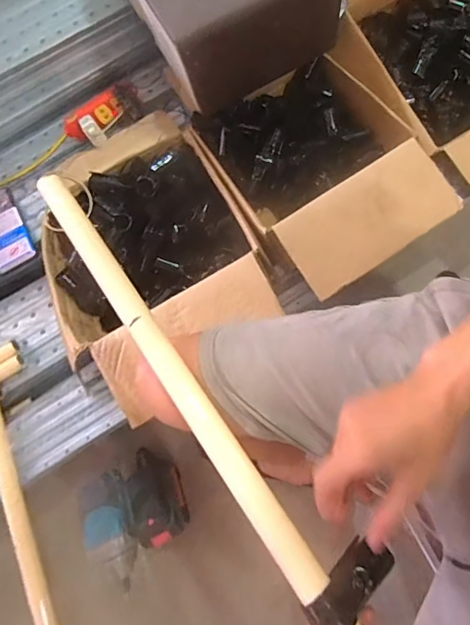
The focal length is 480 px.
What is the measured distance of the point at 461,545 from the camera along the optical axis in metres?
0.452

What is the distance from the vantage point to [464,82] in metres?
0.833

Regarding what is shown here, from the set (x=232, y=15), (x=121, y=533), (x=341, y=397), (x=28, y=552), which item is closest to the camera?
(x=341, y=397)

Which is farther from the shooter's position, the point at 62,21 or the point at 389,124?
the point at 62,21

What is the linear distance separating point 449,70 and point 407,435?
30.73 inches

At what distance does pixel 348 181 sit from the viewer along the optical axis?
27.19 inches

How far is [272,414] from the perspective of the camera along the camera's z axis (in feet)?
1.560

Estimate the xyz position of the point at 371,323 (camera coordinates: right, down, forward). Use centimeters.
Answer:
(13.8, 0.7, 47.5)

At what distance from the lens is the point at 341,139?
0.813 meters

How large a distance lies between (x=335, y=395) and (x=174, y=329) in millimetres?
301

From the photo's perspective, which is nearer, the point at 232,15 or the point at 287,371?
the point at 287,371

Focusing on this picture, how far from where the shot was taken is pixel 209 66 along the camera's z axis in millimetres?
665

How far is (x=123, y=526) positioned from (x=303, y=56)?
76.4 centimetres

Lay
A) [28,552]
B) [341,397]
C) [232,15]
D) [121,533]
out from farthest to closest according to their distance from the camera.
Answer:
[28,552]
[121,533]
[232,15]
[341,397]

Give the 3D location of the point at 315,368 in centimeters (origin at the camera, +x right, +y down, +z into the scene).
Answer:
(7.9, 4.8, 46.3)

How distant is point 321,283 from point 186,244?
0.887ft

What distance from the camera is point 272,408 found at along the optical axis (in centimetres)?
47.2

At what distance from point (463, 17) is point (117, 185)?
71.1 centimetres

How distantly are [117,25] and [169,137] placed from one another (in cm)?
30.0

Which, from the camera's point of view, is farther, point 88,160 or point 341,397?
point 88,160

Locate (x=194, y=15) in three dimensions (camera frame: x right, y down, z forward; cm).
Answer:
(-5.6, -40.9, 60.0)

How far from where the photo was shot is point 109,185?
2.669 feet

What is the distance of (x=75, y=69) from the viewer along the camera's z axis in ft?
3.164
